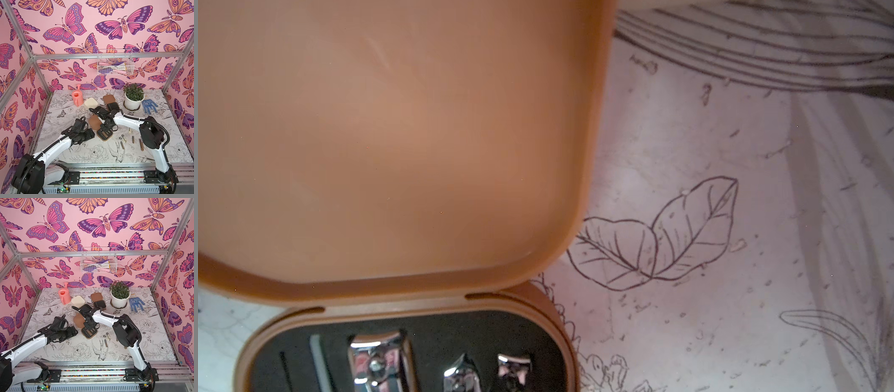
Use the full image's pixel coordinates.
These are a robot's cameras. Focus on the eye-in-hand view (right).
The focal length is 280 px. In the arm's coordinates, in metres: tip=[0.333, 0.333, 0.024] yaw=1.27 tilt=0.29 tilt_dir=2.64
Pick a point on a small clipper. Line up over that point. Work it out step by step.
Small clipper: pixel (513, 371)
Where the gripper would land: (517, 391)
Gap right in the image ≈ -0.001 m
Gap up in the image ≈ 0.008 m
Image right, in the arm's axes = (cos(yaw), sin(yaw)) = (cos(1.27), sin(1.27)) = (0.296, 0.955)
Image up, in the arm's axes = (-sin(yaw), cos(yaw)) = (-0.955, 0.296)
Move = gap right × image right + gap up × image up = -0.001 × (0.296, 0.955) + 0.008 × (-0.955, 0.296) = (-0.008, 0.001) m
Goal = tip + move = (0.333, 0.333) + (-0.008, 0.001) = (0.325, 0.334) m
Length of the move = √((-0.008)² + 0.001²) = 0.008 m
Lined up already (within 0.02 m)? 0.008 < 0.02, so yes
